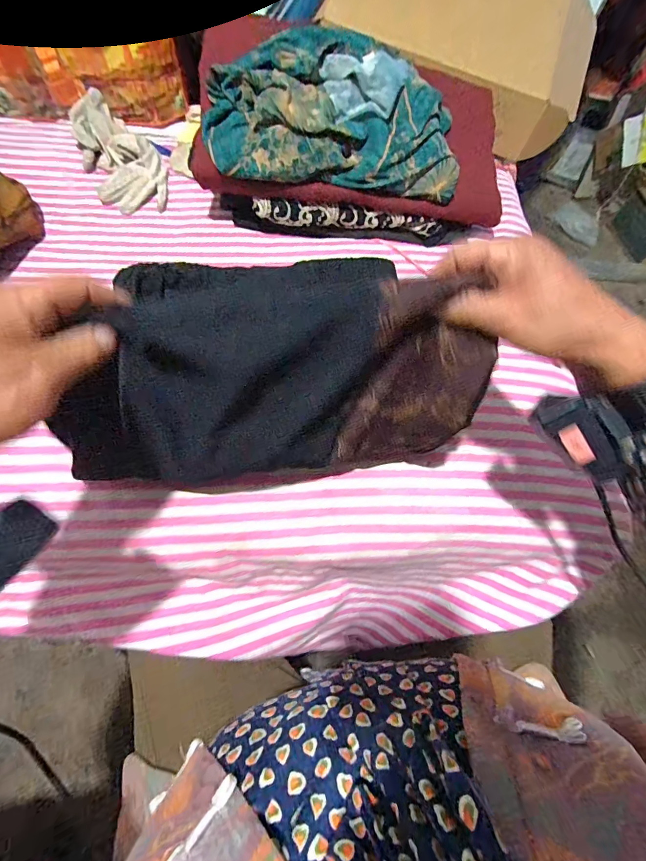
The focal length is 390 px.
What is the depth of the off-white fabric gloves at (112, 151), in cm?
56.4
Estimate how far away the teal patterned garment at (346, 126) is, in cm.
47.0
